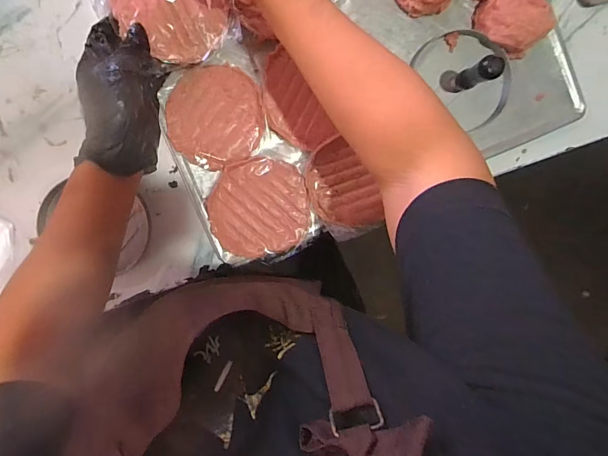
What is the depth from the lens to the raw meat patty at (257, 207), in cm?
42.7
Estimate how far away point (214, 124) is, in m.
0.41
